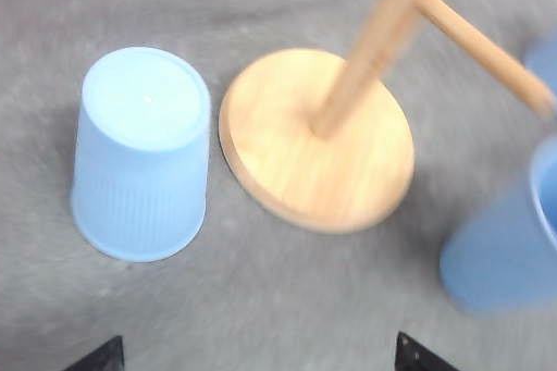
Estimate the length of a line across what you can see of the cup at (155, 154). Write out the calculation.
Physical span ≈ 6.6 cm
Edges: (76, 150), (207, 158)
Span in the image = sqrt((207 - 76)^2 + (158 - 150)^2) = 131 px
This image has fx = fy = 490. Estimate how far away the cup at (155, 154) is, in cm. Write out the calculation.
Depth = focal length * physical span / span in the image = 490 * 6.6 / 131 = 24.7 cm
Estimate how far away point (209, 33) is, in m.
0.393
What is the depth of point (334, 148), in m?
0.363
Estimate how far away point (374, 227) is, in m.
0.361
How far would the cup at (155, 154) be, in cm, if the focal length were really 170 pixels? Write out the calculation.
Depth = focal length * physical span / span in the image = 170 * 6.6 / 131 = 8.6 cm
